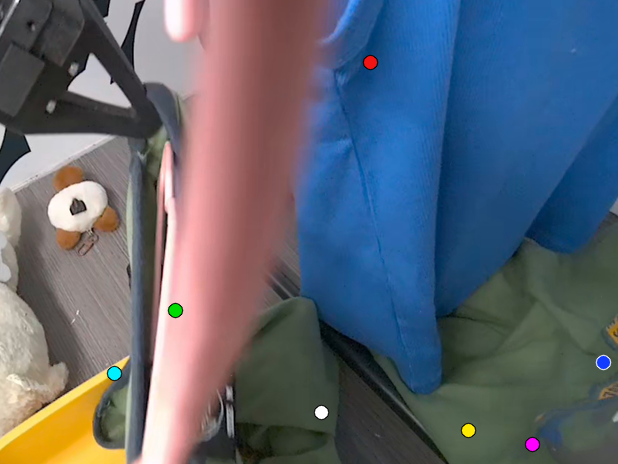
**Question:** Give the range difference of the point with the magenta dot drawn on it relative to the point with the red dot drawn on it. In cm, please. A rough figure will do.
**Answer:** That's about 11 centimeters.

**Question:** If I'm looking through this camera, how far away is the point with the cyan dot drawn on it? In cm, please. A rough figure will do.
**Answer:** About 39 centimeters from the camera.

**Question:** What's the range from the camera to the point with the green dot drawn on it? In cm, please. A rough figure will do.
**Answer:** 6 centimeters.

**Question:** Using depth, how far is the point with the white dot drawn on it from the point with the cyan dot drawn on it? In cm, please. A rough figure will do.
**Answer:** approx 17 centimeters

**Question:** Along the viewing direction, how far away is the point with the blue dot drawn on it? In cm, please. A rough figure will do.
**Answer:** Looks like 40 centimeters.

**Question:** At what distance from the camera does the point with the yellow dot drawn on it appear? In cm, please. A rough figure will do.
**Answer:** The camera is 41 centimeters from the point with the yellow dot drawn on it.

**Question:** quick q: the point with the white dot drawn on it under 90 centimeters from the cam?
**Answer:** Yes

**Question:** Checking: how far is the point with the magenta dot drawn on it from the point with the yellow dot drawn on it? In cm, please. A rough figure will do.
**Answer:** Straight line: 7 centimeters.

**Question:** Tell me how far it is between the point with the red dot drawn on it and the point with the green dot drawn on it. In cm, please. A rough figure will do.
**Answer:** 20 centimeters or so.

